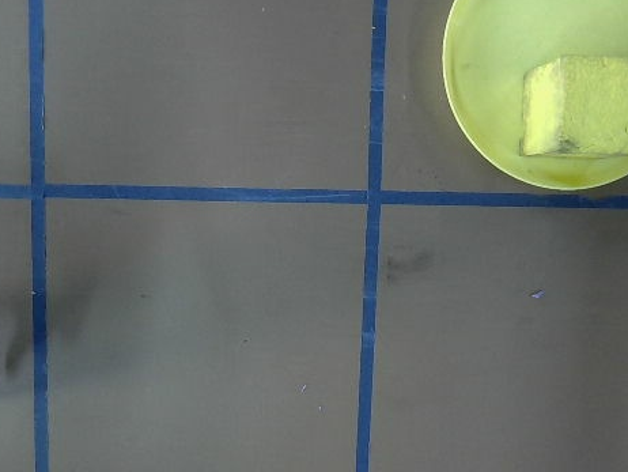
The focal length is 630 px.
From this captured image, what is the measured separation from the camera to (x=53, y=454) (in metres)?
0.463

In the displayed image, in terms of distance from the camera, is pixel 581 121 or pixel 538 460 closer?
pixel 581 121

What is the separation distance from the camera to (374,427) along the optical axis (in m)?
0.479

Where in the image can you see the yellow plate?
(488,46)

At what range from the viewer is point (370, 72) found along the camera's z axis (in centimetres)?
46.0

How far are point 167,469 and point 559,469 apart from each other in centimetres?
30.5

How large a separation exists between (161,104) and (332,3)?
0.141 meters

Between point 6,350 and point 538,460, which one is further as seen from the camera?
point 538,460

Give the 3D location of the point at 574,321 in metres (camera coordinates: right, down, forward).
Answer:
(0.198, 0.065, 0.484)

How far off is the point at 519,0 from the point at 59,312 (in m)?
0.402

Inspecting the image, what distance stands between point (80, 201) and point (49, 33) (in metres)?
0.119

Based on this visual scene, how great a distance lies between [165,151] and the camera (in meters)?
0.453

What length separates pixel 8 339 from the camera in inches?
17.88

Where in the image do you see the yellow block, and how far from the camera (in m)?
[587, 105], 0.418 m

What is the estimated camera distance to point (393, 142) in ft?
1.523

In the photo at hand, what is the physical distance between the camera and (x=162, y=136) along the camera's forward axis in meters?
0.452

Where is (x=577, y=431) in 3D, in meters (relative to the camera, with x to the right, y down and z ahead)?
(0.205, 0.153, 0.491)

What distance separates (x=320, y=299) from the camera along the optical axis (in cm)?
46.9

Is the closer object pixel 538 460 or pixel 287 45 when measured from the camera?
pixel 287 45
